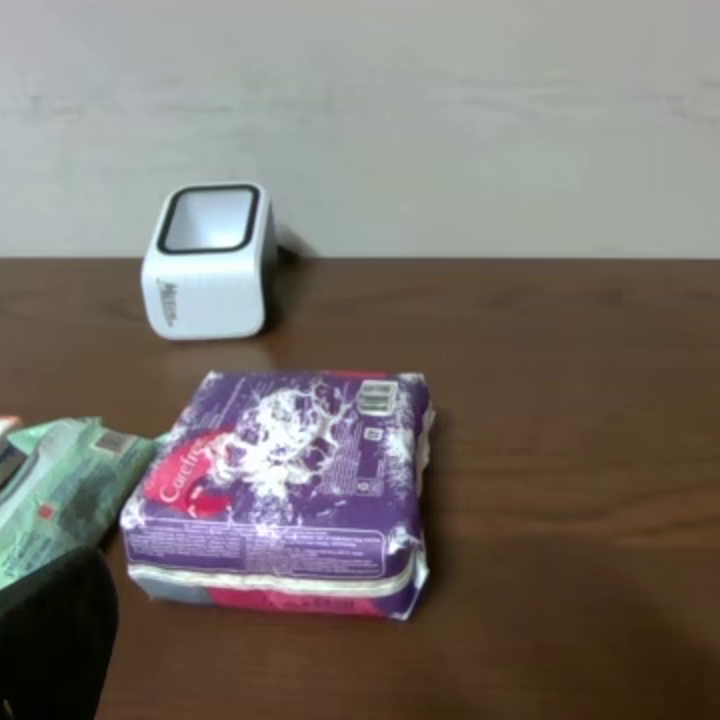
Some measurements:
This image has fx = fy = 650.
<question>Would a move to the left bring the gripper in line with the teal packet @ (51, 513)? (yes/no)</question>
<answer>yes</answer>
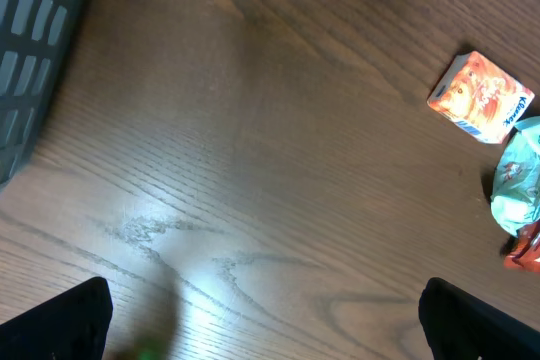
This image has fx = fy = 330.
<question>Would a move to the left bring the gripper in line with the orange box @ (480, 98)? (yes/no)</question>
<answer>no</answer>
